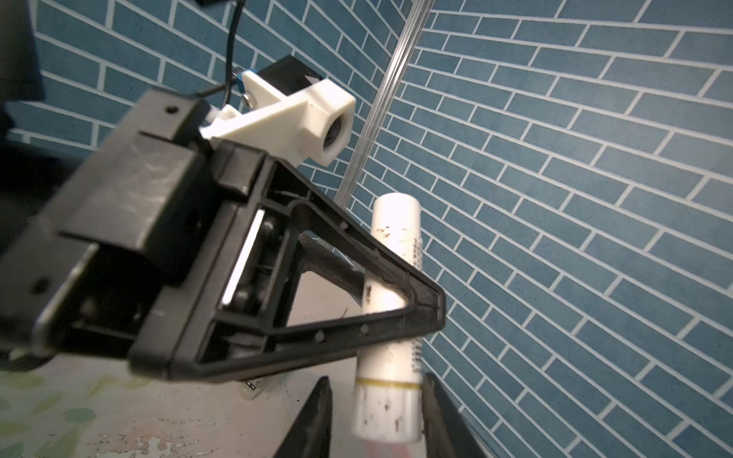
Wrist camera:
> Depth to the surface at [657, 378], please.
Approximately 15.0 inches.
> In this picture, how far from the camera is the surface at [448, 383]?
Approximately 23.0 inches.
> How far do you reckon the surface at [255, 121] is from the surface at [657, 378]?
Approximately 23.4 inches.
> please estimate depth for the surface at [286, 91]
Approximately 4.9 inches.
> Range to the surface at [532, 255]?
Approximately 19.4 inches.
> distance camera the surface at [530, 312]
Approximately 19.3 inches.
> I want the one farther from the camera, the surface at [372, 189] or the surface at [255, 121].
The surface at [372, 189].
